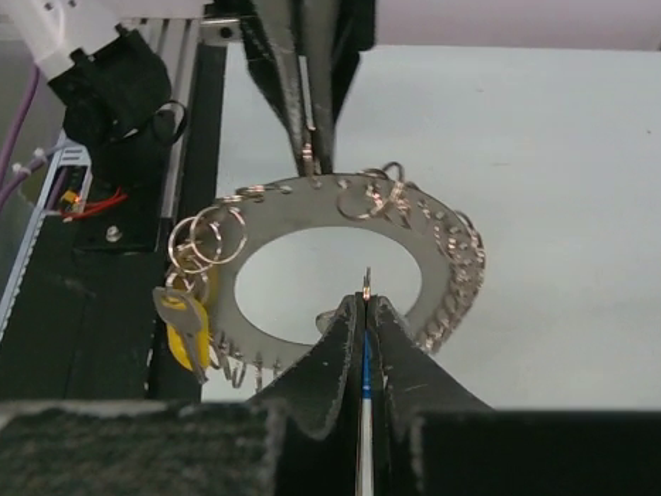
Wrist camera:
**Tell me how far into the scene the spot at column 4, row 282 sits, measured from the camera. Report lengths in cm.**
Roughly 50.0 centimetres

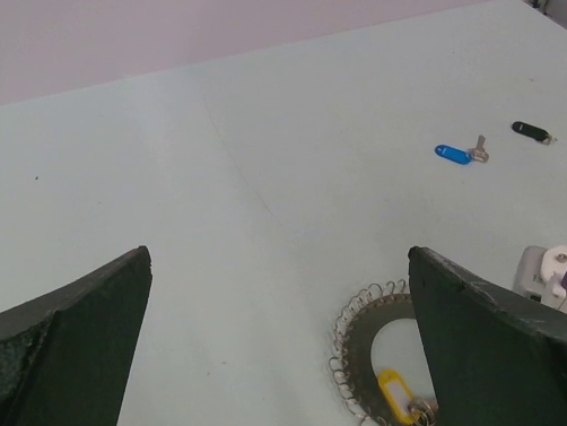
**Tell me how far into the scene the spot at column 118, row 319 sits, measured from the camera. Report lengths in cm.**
Roughly 12.0 centimetres

